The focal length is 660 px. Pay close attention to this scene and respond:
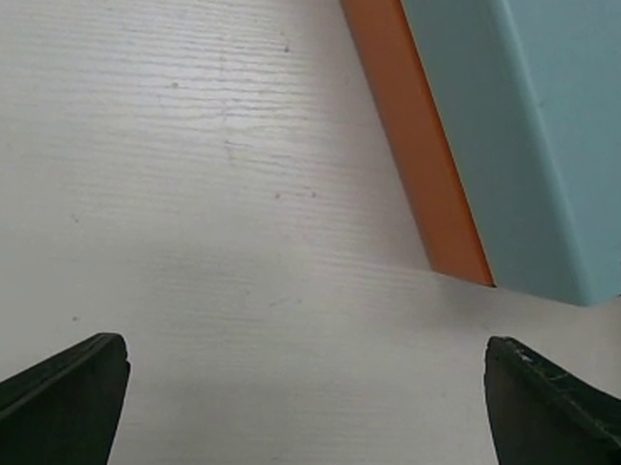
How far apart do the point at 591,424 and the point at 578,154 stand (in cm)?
13.5

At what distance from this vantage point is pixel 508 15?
0.202 m

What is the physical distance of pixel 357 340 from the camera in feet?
1.130

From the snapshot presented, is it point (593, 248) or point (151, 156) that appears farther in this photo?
point (151, 156)

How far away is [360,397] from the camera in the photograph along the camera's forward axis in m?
0.345

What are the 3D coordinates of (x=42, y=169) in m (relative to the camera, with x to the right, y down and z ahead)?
(-0.129, -0.030, 0.321)

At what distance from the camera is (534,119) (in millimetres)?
204

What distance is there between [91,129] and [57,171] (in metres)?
0.026

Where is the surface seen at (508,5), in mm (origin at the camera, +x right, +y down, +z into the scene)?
(60, -68, 202)

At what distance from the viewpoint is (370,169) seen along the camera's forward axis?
1.130 ft

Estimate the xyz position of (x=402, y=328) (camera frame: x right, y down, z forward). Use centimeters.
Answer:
(4.9, 5.2, 34.8)

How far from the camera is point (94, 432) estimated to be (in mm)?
130

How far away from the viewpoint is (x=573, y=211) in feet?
0.672

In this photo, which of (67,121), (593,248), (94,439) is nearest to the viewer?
(94,439)

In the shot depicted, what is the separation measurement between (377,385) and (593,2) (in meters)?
0.214

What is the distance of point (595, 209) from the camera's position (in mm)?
206

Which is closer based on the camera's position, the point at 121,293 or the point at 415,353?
the point at 121,293

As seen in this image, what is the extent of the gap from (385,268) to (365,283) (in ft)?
0.044

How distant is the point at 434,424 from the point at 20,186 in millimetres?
244

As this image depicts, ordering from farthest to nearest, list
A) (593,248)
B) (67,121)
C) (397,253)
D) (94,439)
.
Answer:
(397,253) > (67,121) > (593,248) > (94,439)

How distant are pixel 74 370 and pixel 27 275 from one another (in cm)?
22.1

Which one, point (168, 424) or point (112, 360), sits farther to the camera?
point (168, 424)

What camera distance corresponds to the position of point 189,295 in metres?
0.332
